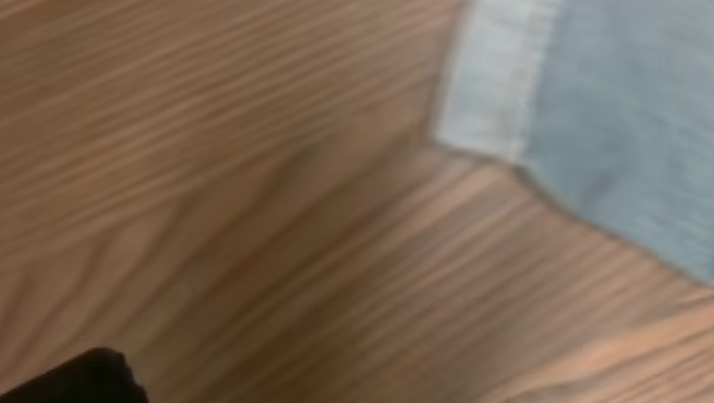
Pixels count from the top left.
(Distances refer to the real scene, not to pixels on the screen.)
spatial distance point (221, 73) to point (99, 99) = 4.6 cm
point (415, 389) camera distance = 31.5 cm
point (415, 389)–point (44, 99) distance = 18.0 cm
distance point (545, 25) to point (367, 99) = 7.7 cm
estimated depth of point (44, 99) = 31.9 cm
